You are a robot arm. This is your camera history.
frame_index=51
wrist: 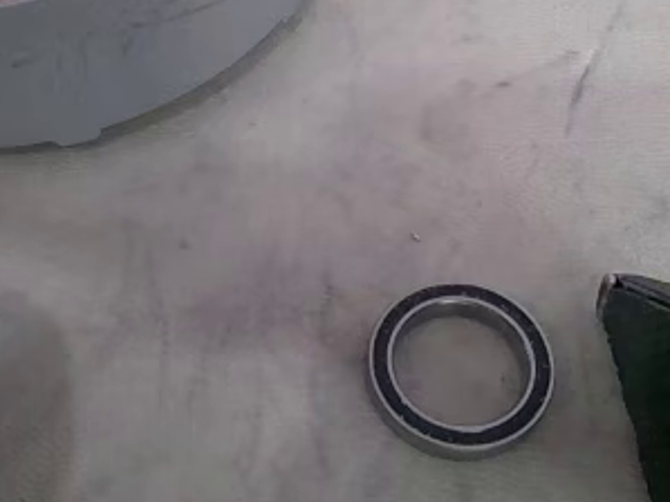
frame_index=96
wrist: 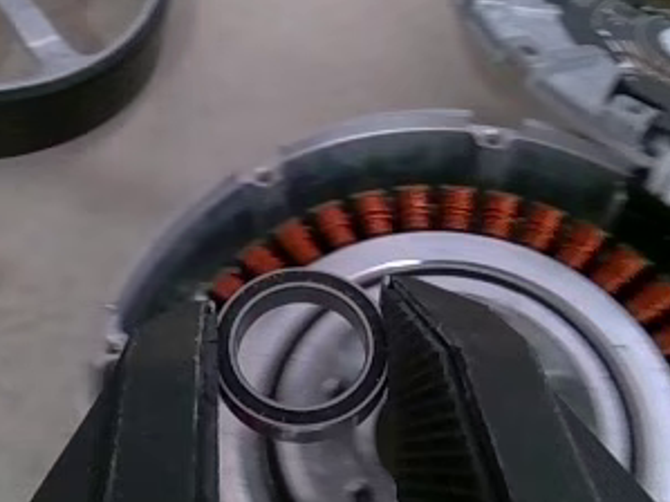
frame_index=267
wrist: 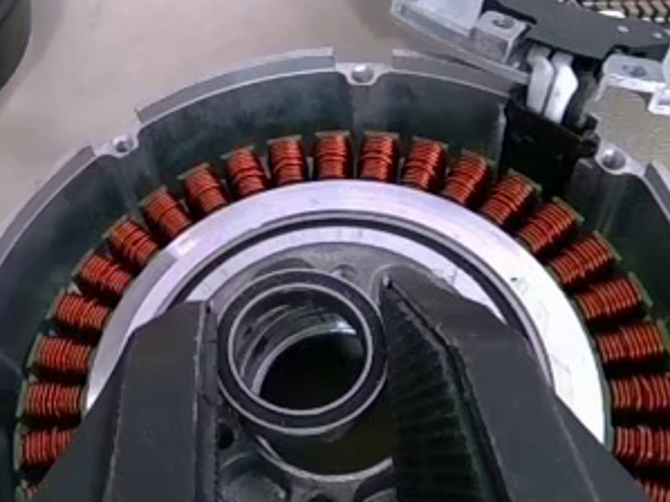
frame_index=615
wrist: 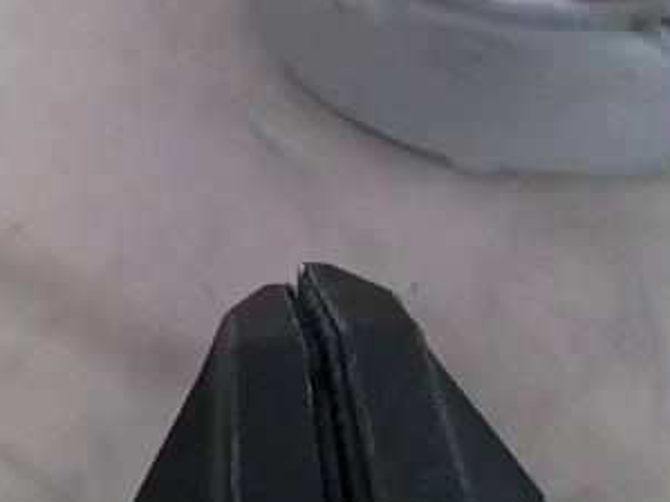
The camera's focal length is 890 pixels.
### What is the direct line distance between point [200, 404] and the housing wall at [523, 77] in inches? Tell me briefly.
2.6 inches or so.

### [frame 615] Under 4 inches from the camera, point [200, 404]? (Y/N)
Y

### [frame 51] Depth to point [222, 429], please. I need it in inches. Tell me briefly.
Close to 3.9 inches.

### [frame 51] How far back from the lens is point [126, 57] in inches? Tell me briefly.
4.3 inches from the camera.

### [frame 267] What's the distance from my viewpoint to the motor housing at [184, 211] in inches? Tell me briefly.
Approximately 4.9 inches.

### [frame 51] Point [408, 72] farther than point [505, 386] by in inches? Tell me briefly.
Around 0.9 inches, I think.

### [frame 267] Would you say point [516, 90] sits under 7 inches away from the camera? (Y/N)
Y

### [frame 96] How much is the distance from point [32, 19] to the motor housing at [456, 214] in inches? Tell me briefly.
approx 3.3 inches

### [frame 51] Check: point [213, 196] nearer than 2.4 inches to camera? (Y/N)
N

